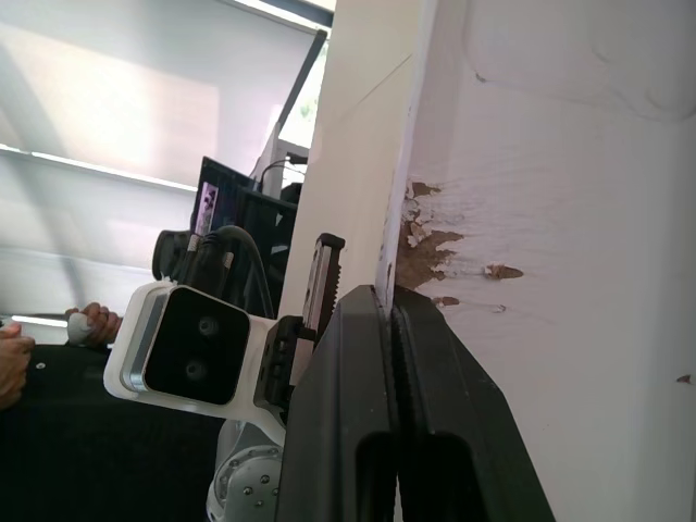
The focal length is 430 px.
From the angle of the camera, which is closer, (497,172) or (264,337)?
(497,172)

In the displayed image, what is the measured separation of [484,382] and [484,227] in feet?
0.200

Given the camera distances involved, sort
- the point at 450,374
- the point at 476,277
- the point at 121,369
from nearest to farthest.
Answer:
the point at 450,374 → the point at 476,277 → the point at 121,369

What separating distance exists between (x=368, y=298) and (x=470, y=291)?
0.135ft

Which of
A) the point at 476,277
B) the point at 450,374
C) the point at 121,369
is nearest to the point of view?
the point at 450,374

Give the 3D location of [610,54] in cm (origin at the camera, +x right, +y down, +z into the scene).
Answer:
(8.2, -6.3, 12.9)

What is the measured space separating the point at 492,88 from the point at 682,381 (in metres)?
0.103

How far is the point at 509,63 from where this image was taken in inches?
4.89

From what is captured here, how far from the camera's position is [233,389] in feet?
0.574

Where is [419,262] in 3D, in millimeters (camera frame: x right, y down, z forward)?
(20, 0, 109)

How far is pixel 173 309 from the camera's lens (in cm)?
16.3

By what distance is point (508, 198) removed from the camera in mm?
121

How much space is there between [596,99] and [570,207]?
0.036 metres

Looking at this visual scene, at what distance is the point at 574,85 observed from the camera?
0.425 ft

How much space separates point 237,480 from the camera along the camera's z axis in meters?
0.232

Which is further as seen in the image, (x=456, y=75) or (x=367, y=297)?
(x=456, y=75)

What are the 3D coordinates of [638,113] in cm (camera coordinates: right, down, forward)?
(9.3, -4.6, 13.3)

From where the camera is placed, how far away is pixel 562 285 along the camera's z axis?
0.122 meters

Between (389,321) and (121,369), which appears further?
(121,369)

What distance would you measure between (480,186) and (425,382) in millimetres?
71

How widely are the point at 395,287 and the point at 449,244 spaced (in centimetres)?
3.5

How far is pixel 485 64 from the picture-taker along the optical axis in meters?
0.122

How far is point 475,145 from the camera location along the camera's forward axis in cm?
11.9
